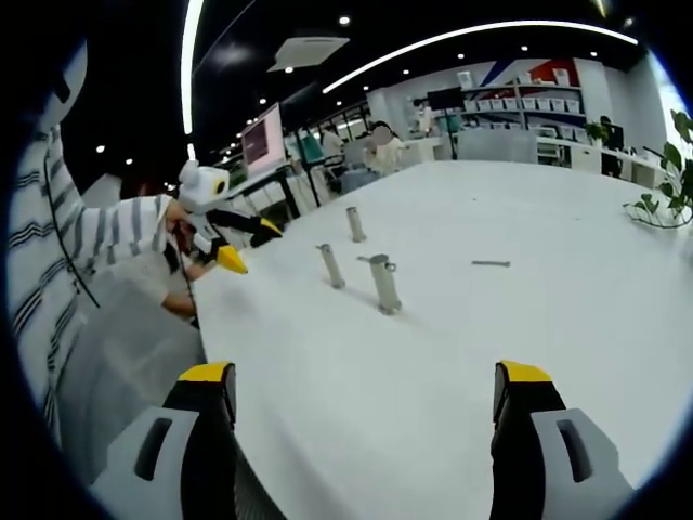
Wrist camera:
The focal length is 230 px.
Tell me the distance between point <323, 221> and point <256, 154>. (in centimetres) Digits only.
Answer:
53.2
Which one is deeper in the image, point <443, 137> or point <323, 221>?
Answer:
point <443, 137>
I'd like to know how much farther point <317, 307> is than point <286, 419> from where the camera is. (in centimetres) Digits only.
Answer:
13.2
